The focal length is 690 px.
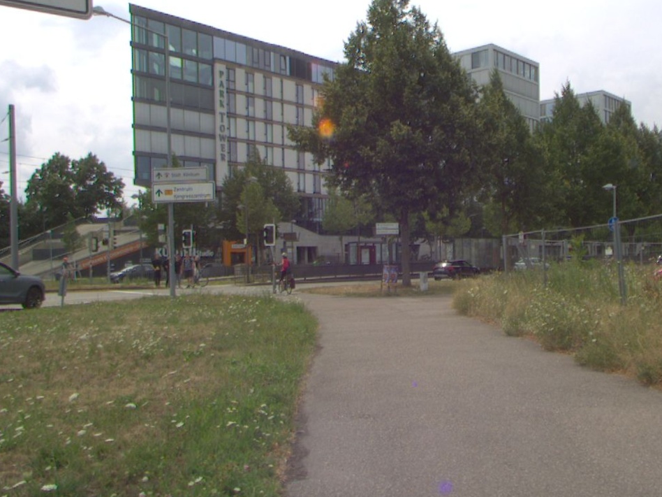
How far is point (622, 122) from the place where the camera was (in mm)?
54942

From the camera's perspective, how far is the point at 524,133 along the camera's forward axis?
40360mm

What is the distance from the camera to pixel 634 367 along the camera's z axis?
24.9 feet

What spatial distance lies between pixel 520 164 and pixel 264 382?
111 feet

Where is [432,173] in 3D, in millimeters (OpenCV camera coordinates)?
(4546, -3180, 30334)

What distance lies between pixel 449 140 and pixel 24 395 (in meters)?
25.2

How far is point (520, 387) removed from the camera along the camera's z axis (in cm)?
734

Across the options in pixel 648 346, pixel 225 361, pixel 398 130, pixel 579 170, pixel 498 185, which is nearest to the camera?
pixel 648 346

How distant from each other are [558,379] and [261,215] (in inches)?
1974

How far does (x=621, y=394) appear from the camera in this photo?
22.1ft

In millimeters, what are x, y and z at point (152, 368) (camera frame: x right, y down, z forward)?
(-2195, 1432, 8599)

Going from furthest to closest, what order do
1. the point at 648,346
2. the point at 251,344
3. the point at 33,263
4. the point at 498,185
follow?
the point at 33,263
the point at 498,185
the point at 251,344
the point at 648,346

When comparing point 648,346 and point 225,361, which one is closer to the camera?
point 648,346

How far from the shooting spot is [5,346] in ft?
35.8

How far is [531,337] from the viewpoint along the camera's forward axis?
464 inches

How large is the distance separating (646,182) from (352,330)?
44885mm

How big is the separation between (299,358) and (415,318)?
24.1ft

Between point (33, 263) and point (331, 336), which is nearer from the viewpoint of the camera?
point (331, 336)

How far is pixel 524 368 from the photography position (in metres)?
8.58

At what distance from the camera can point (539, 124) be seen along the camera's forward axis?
49379mm

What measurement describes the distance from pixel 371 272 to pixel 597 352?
41935 millimetres

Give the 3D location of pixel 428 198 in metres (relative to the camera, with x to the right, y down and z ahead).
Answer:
(4.45, -2.19, 30.96)

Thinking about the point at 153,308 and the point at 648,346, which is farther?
the point at 153,308
